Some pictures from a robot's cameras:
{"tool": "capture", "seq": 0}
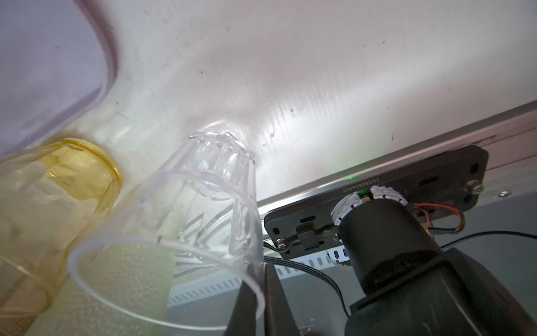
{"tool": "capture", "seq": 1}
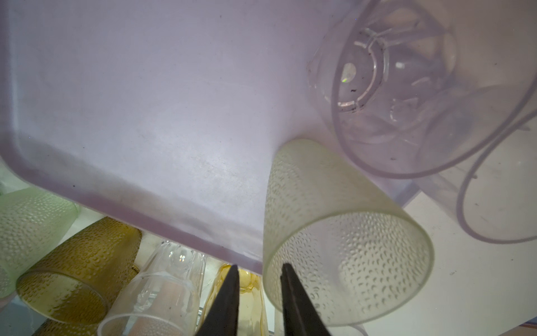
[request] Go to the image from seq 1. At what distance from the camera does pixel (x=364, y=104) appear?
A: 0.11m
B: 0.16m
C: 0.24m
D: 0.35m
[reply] B: 0.16m
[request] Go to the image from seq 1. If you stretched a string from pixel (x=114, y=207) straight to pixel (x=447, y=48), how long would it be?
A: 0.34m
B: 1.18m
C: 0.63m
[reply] A: 0.34m
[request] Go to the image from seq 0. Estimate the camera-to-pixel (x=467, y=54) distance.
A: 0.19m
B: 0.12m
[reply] B: 0.12m
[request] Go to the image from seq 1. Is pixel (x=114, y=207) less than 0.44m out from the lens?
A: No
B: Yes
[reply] B: Yes
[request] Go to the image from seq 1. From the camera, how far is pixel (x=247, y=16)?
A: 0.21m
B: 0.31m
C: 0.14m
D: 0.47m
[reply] C: 0.14m
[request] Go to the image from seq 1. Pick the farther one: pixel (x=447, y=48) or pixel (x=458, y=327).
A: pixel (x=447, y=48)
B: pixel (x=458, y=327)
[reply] B: pixel (x=458, y=327)
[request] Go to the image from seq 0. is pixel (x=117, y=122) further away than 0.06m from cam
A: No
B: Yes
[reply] B: Yes
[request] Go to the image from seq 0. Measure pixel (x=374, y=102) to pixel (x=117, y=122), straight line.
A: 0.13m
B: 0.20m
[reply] B: 0.20m
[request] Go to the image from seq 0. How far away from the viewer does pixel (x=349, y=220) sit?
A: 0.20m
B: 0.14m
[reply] B: 0.14m
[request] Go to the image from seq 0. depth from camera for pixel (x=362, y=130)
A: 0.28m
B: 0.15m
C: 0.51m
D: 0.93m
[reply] B: 0.15m
